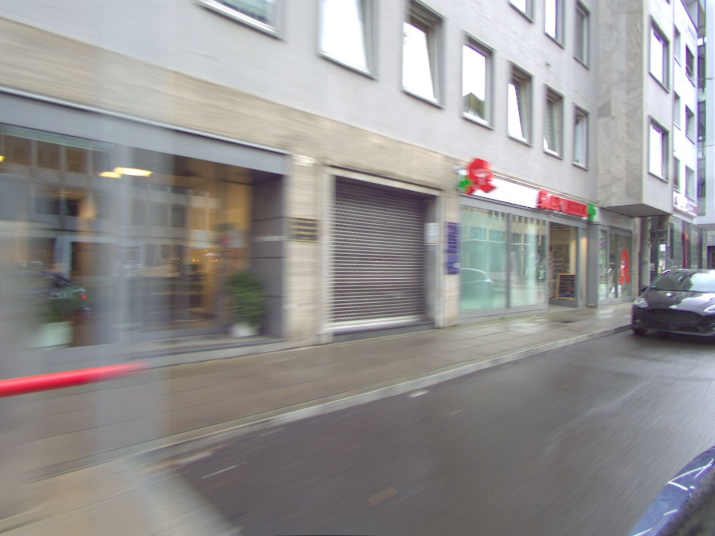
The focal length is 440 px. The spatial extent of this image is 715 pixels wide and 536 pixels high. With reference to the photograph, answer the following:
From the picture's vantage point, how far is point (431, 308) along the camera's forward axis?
952 centimetres

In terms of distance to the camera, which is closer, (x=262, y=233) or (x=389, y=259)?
(x=262, y=233)

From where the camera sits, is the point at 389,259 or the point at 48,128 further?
the point at 389,259

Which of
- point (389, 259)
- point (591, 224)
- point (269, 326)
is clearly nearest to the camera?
point (269, 326)

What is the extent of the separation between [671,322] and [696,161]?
884 inches

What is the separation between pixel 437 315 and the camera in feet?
30.9

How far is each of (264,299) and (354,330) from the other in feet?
5.48

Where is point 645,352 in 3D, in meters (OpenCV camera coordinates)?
(4.83, 1.37, 7.84)

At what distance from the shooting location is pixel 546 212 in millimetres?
13070

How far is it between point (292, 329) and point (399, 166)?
146 inches

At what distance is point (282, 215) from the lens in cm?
684

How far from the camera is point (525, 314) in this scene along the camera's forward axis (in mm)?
12149

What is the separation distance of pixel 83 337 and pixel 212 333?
7.11ft

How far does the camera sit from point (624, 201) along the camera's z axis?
15615 mm

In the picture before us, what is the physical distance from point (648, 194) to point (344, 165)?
41.5 feet

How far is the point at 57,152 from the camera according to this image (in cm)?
736

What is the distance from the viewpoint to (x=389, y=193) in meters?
8.80

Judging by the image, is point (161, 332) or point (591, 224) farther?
point (591, 224)

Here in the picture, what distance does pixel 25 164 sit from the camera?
319 inches

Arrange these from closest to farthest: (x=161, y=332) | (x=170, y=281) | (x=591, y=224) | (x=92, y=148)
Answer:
(x=92, y=148) < (x=161, y=332) < (x=170, y=281) < (x=591, y=224)

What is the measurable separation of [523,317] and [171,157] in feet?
29.9

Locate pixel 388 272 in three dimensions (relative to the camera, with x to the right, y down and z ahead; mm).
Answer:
(600, 90, 8794)

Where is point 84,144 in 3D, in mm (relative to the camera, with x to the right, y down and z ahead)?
(-3060, -1326, 4745)
